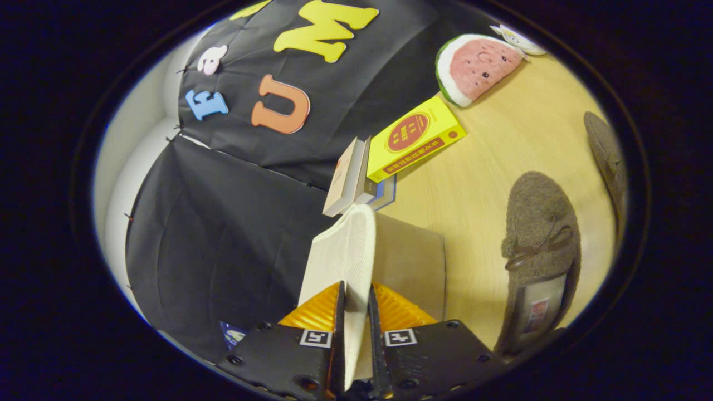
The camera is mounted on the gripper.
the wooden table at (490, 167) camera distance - 9.2 inches
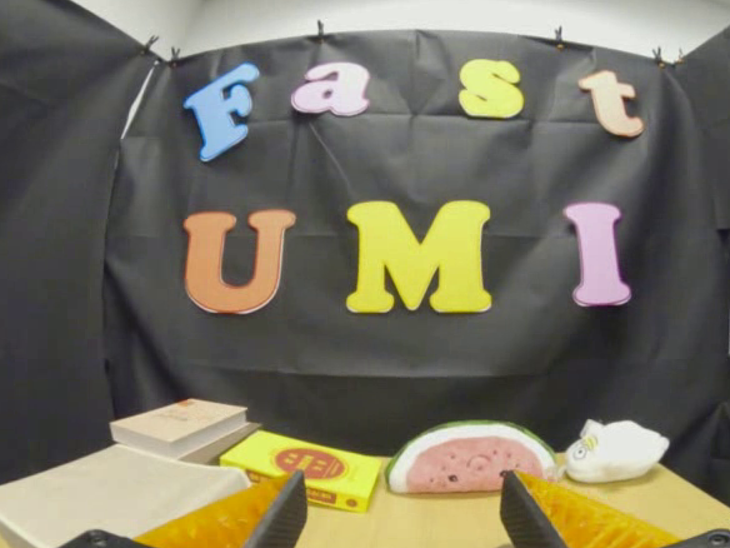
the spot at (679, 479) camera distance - 18.7 inches
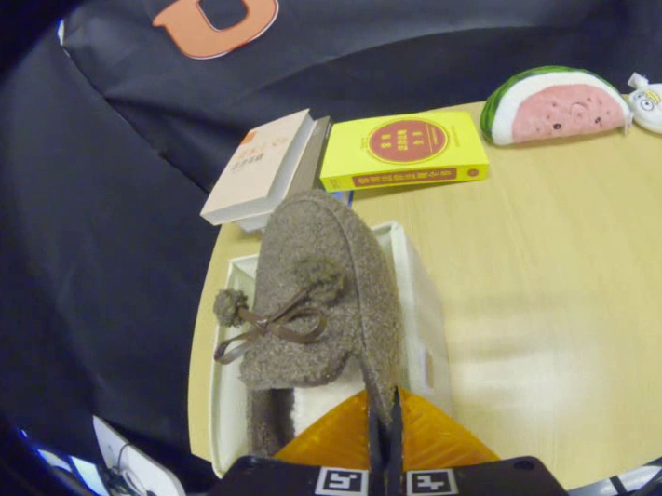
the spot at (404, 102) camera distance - 25.8 inches
